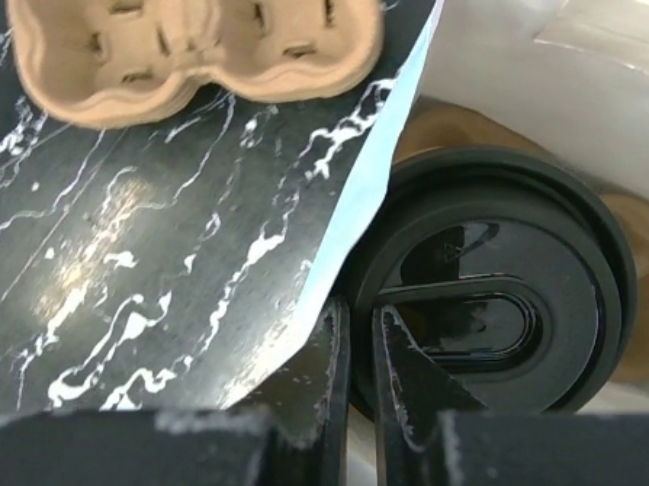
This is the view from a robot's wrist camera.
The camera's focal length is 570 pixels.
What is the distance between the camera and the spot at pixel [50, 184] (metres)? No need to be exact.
0.42
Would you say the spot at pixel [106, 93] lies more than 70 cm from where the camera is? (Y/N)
N.
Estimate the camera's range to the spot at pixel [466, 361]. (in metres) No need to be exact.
0.15
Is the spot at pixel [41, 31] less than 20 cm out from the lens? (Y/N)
N.
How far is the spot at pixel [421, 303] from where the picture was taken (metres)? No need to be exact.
0.14
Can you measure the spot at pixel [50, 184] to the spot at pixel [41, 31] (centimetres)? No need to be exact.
12
